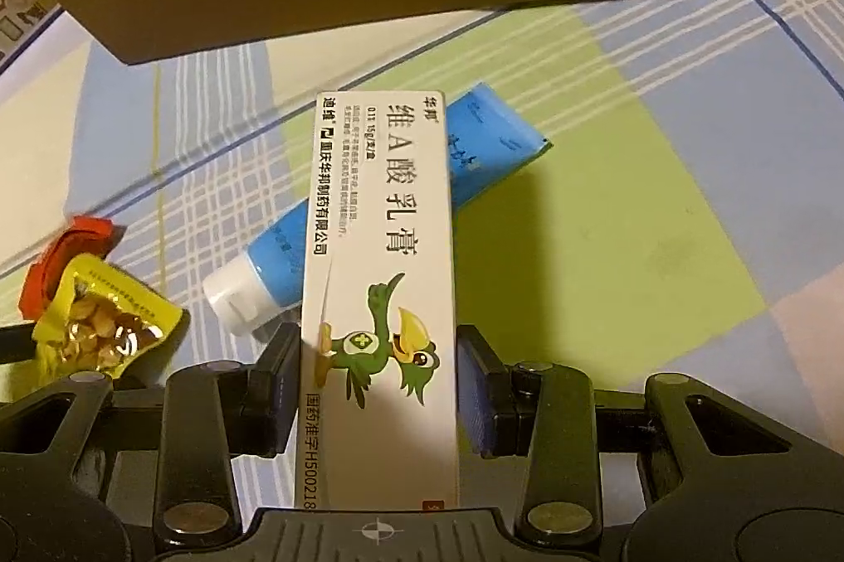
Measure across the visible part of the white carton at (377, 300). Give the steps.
True span ≈ 3.4 cm
Edge pixels: (304, 300), (453, 300)
Span in the image = 453 - 304 = 149 px
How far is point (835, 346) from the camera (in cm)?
15.3
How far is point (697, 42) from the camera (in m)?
0.23
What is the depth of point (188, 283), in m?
0.27
